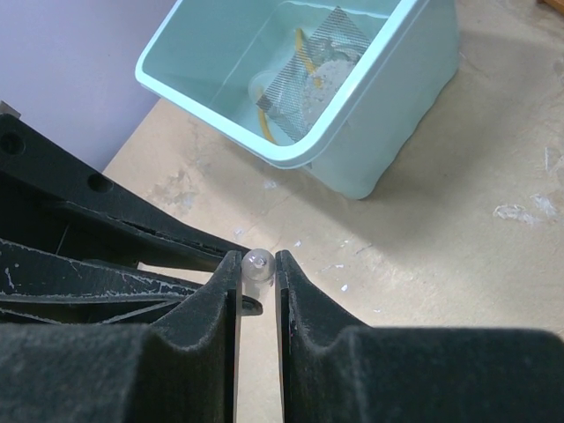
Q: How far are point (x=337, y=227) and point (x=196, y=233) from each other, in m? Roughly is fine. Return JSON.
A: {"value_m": 0.25}
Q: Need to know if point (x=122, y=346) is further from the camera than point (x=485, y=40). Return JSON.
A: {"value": false}
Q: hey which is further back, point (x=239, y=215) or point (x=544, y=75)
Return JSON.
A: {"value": "point (x=239, y=215)"}
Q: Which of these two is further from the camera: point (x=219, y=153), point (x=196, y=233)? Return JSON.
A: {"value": "point (x=219, y=153)"}
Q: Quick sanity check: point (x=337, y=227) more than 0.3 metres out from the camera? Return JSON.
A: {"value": true}
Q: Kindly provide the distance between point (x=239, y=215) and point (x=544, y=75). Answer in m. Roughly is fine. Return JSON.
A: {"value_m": 0.33}
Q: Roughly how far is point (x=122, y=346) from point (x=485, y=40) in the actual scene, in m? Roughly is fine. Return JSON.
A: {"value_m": 0.44}
